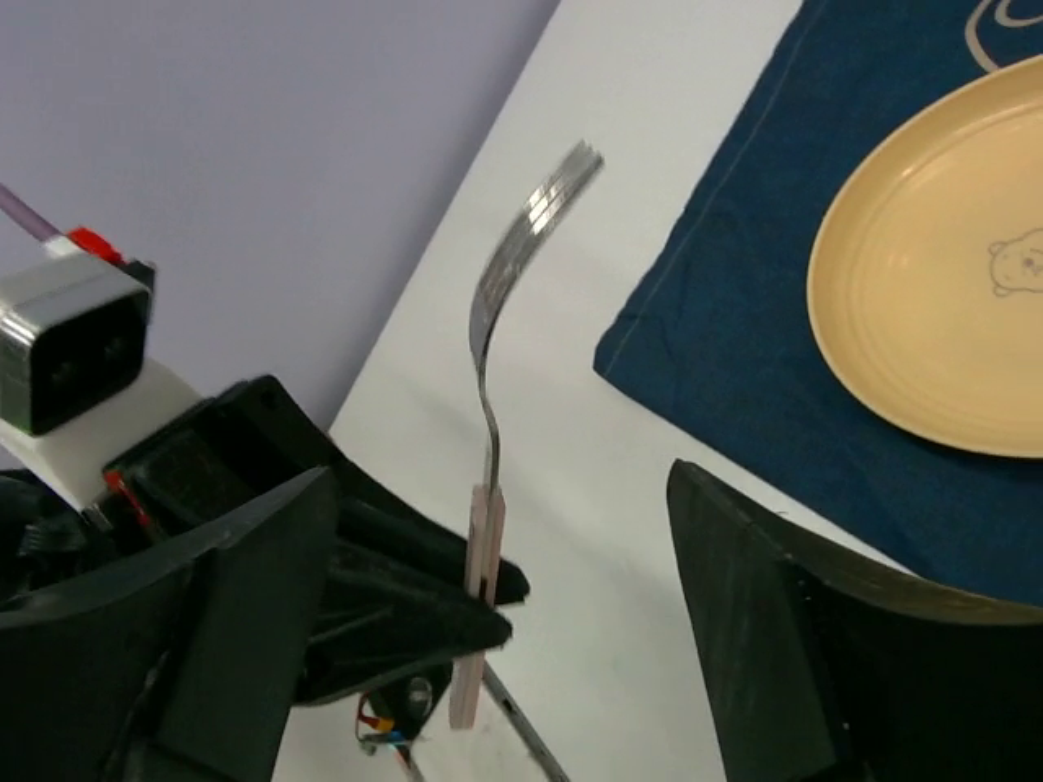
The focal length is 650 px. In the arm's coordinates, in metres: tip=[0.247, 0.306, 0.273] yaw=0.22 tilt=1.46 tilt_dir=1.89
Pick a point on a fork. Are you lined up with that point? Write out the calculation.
Fork: at (486, 505)
Spot straight below the gripper: (873, 628)
Offset right in the picture ≈ -0.042 m
Offset up in the picture ≈ 0.014 m
Picture right, in the arm's axes = (cos(yaw), sin(yaw)) = (cos(0.22), sin(0.22)) = (0.976, 0.218)
Picture up, in the arm's axes = (-sin(yaw), cos(yaw)) = (-0.218, 0.976)
Move = offset right * picture right + offset up * picture up = -0.042 * (0.976, 0.218) + 0.014 * (-0.218, 0.976) = (-0.044, 0.005) m
Target = tip + move = (0.247, 0.306) + (-0.044, 0.005) = (0.203, 0.311) m
Distance to move = sqrt((-0.044)^2 + 0.005^2) = 0.044 m
Lined up (within 0.02 m)? 0.044 >= 0.02, so no
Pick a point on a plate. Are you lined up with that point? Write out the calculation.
Plate: at (924, 276)
Spot straight below the gripper: (873, 628)
Offset right in the picture ≈ 0.076 m
Offset up in the picture ≈ 0.159 m
Picture right, in the arm's axes = (cos(yaw), sin(yaw)) = (cos(0.22), sin(0.22)) = (0.976, 0.218)
Picture up, in the arm's axes = (-sin(yaw), cos(yaw)) = (-0.218, 0.976)
Move = offset right * picture right + offset up * picture up = 0.076 * (0.976, 0.218) + 0.159 * (-0.218, 0.976) = (0.040, 0.172) m
Target = tip + move = (0.247, 0.306) + (0.040, 0.172) = (0.287, 0.478) m
Distance to move = sqrt(0.040^2 + 0.172^2) = 0.177 m
Lined up (within 0.02 m)? 0.177 >= 0.02, so no
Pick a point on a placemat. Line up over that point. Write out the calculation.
Placemat: at (711, 342)
Spot straight below the gripper: (873, 628)
Offset right in the picture ≈ -0.045 m
Offset up in the picture ≈ 0.180 m
Picture right, in the arm's axes = (cos(yaw), sin(yaw)) = (cos(0.22), sin(0.22)) = (0.976, 0.218)
Picture up, in the arm's axes = (-sin(yaw), cos(yaw)) = (-0.218, 0.976)
Move = offset right * picture right + offset up * picture up = -0.045 * (0.976, 0.218) + 0.180 * (-0.218, 0.976) = (-0.083, 0.166) m
Target = tip + move = (0.247, 0.306) + (-0.083, 0.166) = (0.164, 0.472) m
Distance to move = sqrt((-0.083)^2 + 0.166^2) = 0.186 m
Already lined up (within 0.02 m)? 0.186 >= 0.02, so no
